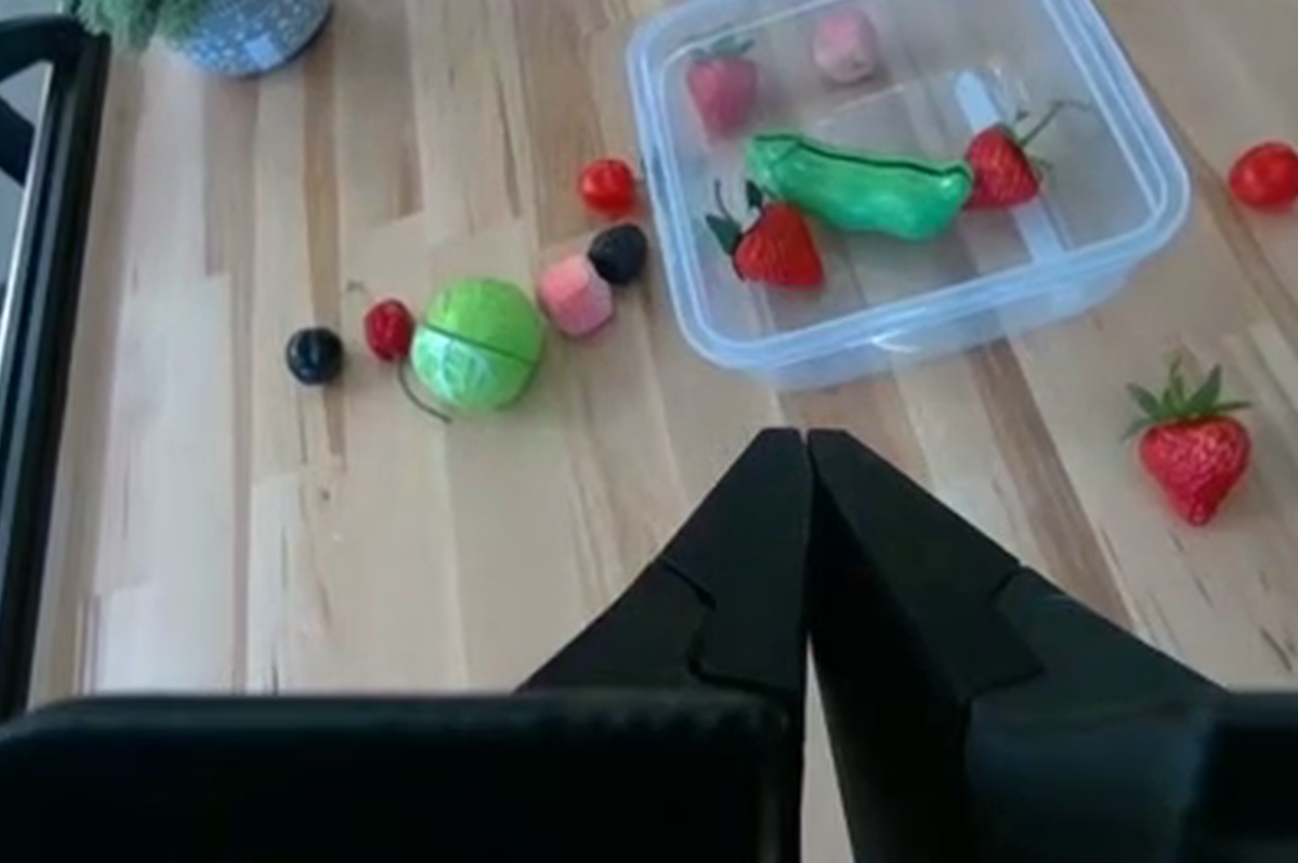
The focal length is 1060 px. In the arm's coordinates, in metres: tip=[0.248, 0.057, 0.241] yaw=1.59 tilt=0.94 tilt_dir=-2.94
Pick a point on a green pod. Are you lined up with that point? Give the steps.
Green pod: at (861, 187)
Where the gripper would land if it went straight down: (973, 800)
Error right in the picture: about -0.014 m
Error up in the picture: about 0.214 m
Picture right, in the arm's axes = (cos(yaw), sin(yaw)) = (cos(1.59), sin(1.59)) = (-0.019, 1.000)
Picture up, in the arm's axes = (-sin(yaw), cos(yaw)) = (-1.000, -0.019)
Move = error right * picture right + error up * picture up = -0.014 * (-0.019, 1.000) + 0.214 * (-1.000, -0.019) = (-0.214, -0.018) m
Goal = tip + move = (0.248, 0.057) + (-0.214, -0.018) = (0.034, 0.039) m
Distance to move = sqrt((-0.214)^2 + (-0.018)^2) = 0.215 m
Lined up (within 0.02 m)? 0.215 >= 0.02, so no
